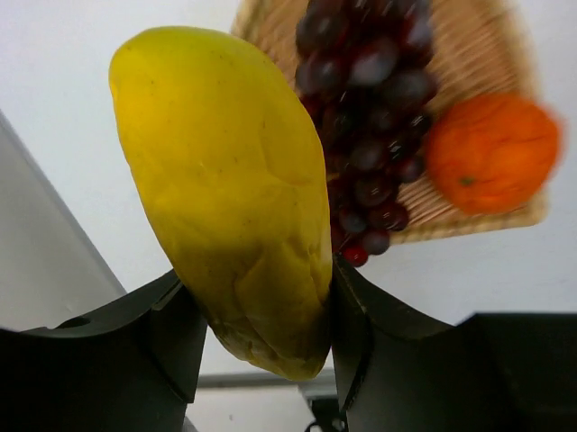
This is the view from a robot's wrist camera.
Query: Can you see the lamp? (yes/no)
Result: no
Query: Report the depth value at the yellow fruit at pixel (234, 198).
Result: about 8.1 cm
